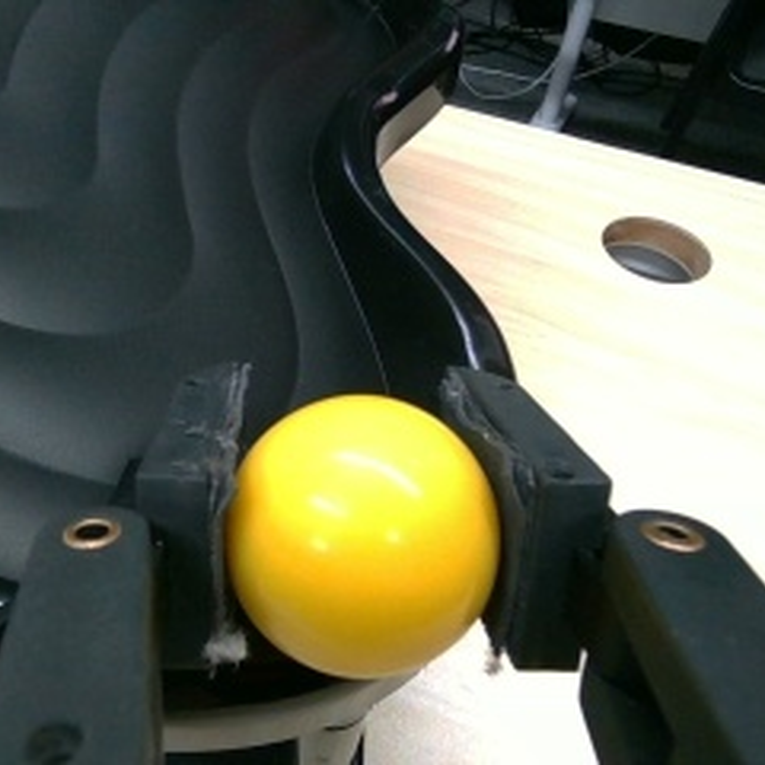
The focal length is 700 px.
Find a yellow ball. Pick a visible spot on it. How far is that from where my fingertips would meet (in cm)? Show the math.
Where the fingertips would meet: at (337, 422), depth: about 11.2 cm
Yellow ball: at (361, 514), depth: about 7.6 cm
Ahead = object depth - fingertip depth = 7.6 - 11.2 = -3.6 cm
Right of the fingertips: about 0.0 cm
Down from the fingertips: about 0.8 cm
Straight-line distance = sqrt(ahead^2 + right^2 + down^2) = sqrt((-3.6)^2 + 0.0^2 + 0.8^2) = 3.7 cm
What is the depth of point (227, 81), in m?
0.186
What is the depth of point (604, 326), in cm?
29.4
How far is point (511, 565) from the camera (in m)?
0.079
